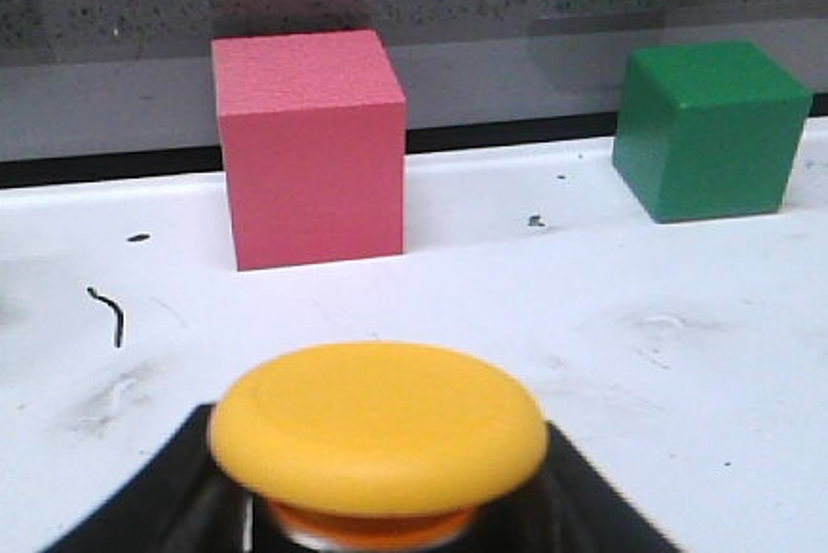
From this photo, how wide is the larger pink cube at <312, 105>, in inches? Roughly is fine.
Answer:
approx. 2 in
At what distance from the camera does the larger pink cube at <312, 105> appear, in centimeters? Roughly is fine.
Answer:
approx. 29 cm
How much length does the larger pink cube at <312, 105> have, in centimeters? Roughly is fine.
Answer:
approx. 8 cm
